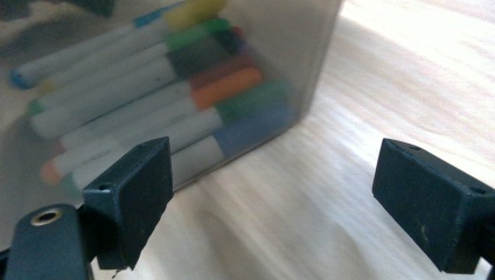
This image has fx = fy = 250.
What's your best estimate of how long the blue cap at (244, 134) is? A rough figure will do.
End to end, the blue cap at (244, 134) spans about 5 centimetres.
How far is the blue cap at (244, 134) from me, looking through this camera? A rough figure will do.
The blue cap at (244, 134) is at a depth of 15 centimetres.
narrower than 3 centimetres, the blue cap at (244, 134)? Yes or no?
yes
